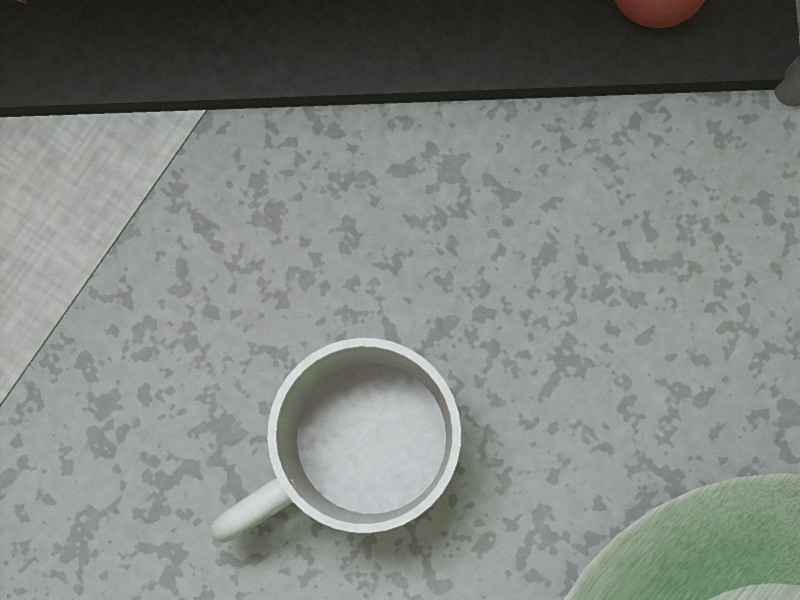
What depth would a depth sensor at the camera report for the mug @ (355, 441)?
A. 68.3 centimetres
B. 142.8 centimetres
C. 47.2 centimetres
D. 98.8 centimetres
C.
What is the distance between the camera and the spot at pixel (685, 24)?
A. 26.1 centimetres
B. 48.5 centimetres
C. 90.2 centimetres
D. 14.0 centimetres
B.
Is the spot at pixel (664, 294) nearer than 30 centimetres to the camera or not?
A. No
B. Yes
A.
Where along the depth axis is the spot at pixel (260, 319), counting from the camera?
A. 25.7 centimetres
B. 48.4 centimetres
B.
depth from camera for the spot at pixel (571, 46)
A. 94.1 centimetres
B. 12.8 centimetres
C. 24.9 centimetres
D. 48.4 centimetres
D.
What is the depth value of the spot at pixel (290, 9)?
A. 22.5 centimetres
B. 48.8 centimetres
B.
